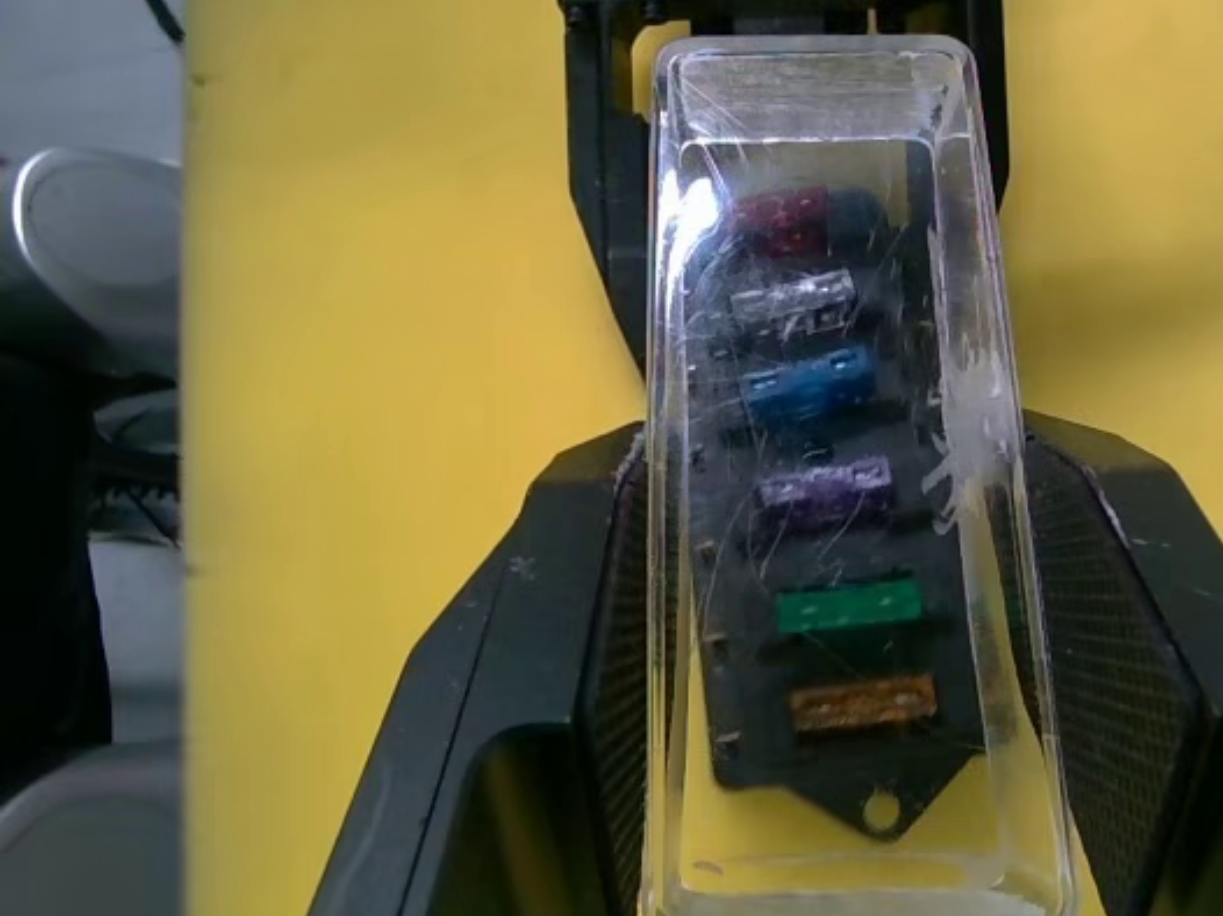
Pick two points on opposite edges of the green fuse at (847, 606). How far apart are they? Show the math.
True size ≈ 1.6 cm
Opposite edges: (778, 615), (921, 598)
Apparent size = √((921 - 778)² + (615 - 598)²) = 144 px
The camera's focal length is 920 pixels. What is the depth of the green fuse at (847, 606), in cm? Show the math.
Distance from the camera = focal length · true size / apparent size = 920 · 1.6 / 144 = 10.2 cm
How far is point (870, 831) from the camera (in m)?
0.102
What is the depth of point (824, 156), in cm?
11.3
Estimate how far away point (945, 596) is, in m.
0.101
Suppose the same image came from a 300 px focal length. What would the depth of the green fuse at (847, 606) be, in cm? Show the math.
Distance from the camera = focal length · true size / apparent size = 300 · 1.6 / 144 = 3.3 cm
